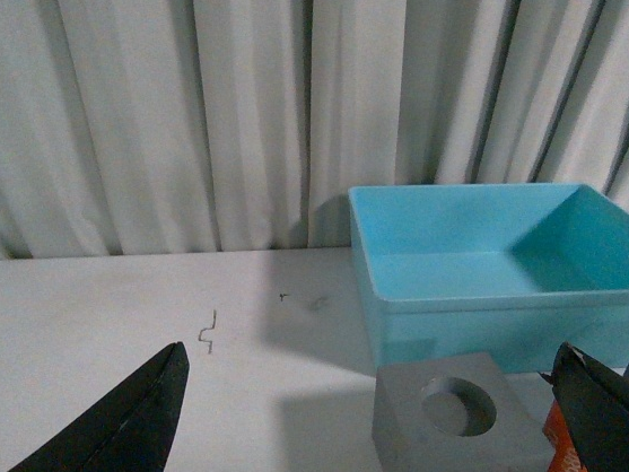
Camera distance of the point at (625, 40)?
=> 510 millimetres
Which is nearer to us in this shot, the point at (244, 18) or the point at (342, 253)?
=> the point at (244, 18)
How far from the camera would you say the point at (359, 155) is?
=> 563 millimetres
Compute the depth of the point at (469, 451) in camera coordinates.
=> 269 millimetres
